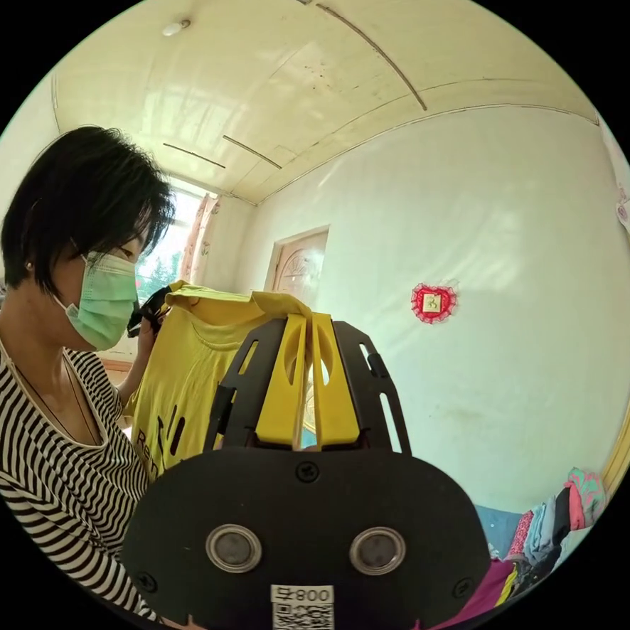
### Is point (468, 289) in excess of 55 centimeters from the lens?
yep

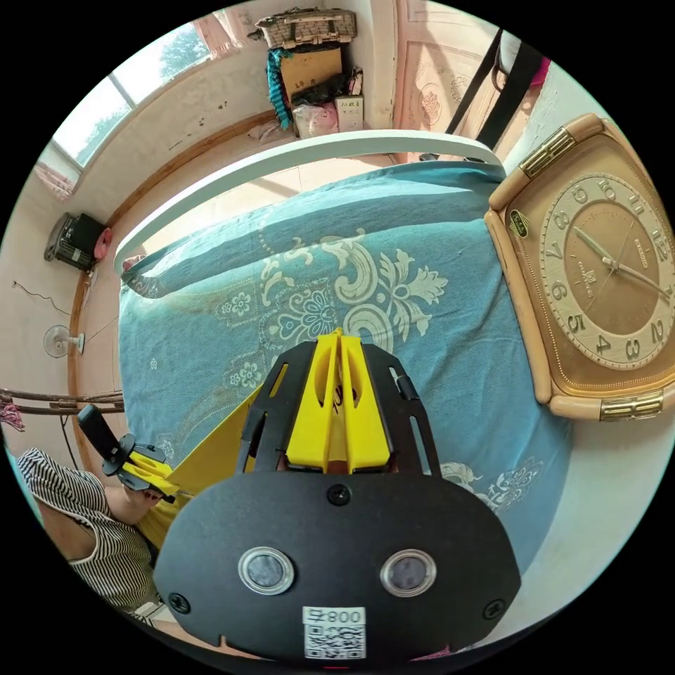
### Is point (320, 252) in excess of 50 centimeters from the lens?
nope

